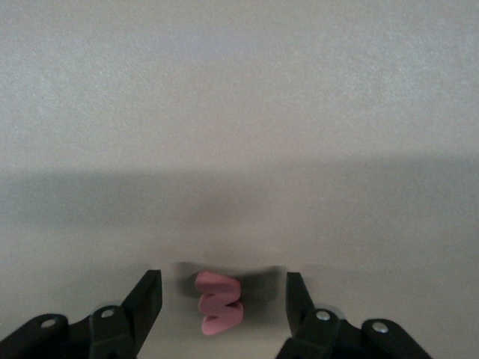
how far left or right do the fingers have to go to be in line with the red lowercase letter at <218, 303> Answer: I'd say 0.2 centimetres to the left.
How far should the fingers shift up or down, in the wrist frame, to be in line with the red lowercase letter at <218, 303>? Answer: 0.4 centimetres down relative to the gripper axis.
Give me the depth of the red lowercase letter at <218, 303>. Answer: The depth is 15.9 centimetres.
